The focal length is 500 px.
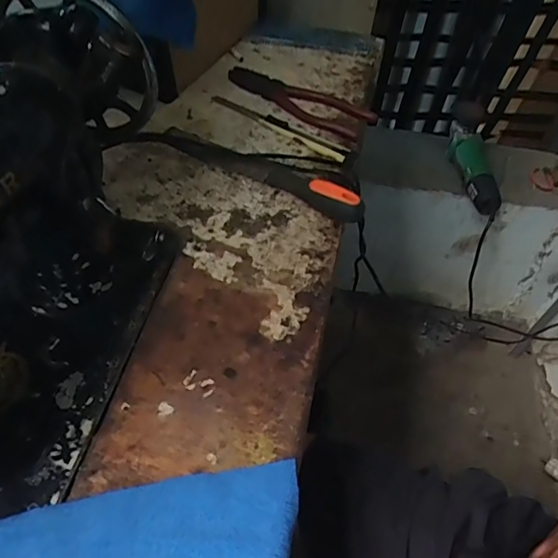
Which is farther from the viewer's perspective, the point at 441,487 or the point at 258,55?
the point at 258,55

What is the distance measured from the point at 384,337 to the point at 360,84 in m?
0.771

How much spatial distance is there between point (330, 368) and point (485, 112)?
31.41 inches

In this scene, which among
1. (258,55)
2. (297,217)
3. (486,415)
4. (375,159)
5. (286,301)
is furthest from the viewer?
(486,415)

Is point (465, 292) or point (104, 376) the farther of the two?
point (465, 292)

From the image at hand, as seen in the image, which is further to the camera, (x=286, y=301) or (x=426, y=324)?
(x=426, y=324)

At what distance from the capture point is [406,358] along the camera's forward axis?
49.98 inches

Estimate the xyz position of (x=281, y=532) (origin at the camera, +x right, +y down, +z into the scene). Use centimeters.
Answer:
(0.2, 16.7, 33.0)

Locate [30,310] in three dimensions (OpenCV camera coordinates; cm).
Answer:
(-21.2, 2.7, 42.7)

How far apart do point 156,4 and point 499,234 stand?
0.936 meters

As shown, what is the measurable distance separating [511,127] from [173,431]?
1.353 meters

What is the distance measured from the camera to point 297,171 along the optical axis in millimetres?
541

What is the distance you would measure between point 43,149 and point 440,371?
114.7 centimetres

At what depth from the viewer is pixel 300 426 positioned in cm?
37.7

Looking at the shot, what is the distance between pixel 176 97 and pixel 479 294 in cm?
100.9

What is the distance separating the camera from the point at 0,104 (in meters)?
0.312

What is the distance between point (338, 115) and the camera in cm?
60.8

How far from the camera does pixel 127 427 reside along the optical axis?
1.221 feet

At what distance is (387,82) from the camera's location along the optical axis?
1159mm

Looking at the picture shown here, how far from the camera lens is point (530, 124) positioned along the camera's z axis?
54.24 inches

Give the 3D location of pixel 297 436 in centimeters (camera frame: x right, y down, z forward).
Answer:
(1.4, 11.7, 37.3)

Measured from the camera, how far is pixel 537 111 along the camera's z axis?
1348mm

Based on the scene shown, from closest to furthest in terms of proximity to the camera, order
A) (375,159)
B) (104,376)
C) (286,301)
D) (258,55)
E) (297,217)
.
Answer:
1. (104,376)
2. (286,301)
3. (297,217)
4. (258,55)
5. (375,159)
